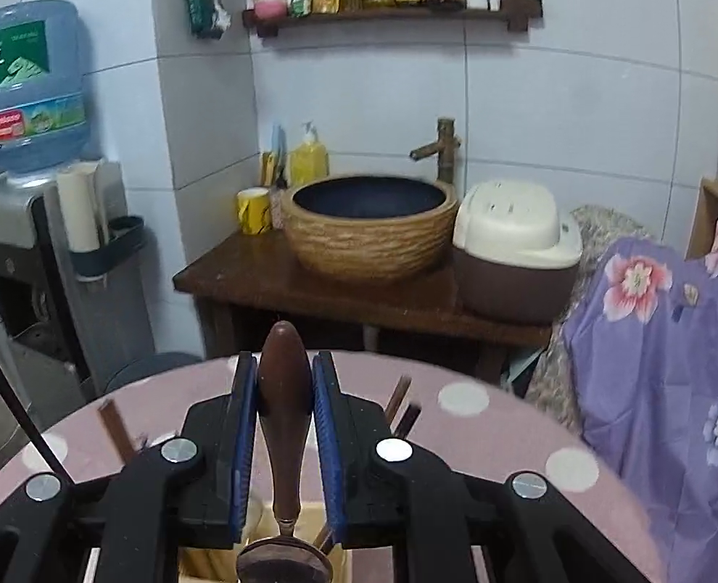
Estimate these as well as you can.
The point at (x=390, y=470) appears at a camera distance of 78 mm.
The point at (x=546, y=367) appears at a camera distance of 752 mm.
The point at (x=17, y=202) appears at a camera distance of 670 mm.
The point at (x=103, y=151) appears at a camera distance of 893 mm.
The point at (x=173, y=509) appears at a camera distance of 65 mm.
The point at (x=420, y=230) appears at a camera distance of 811 mm.
